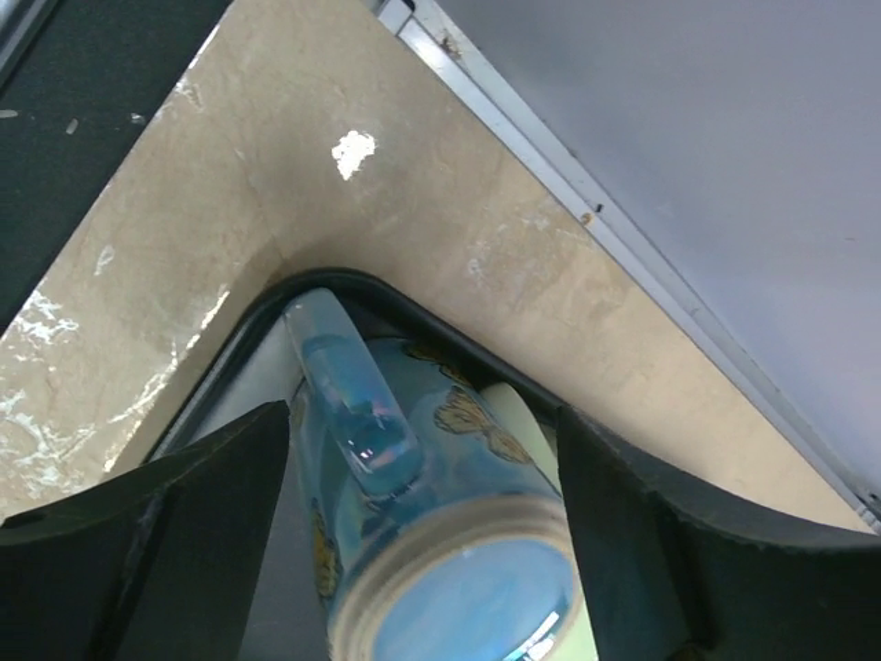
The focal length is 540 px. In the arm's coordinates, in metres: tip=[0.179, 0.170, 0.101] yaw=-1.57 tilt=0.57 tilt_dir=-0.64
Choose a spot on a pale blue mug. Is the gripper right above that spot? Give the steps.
Pale blue mug: at (445, 561)
Where the gripper would land: (419, 423)
Offset right in the picture ≈ -0.001 m
Offset up in the picture ≈ -0.027 m
Picture right, in the arm's axes = (cos(yaw), sin(yaw)) = (cos(-1.57), sin(-1.57)) = (0.001, -1.000)
Picture up, in the arm's axes = (-sin(yaw), cos(yaw)) = (1.000, 0.001)
Move = offset right * picture right + offset up * picture up = -0.001 * (0.001, -1.000) + (-0.027) * (1.000, 0.001) = (-0.027, 0.001) m
Goal = tip + move = (0.179, 0.170) + (-0.027, 0.001) = (0.152, 0.171) m
Distance to move = sqrt((-0.027)^2 + 0.001^2) = 0.027 m
Lined up (within 0.02 m)? 0.027 >= 0.02, so no
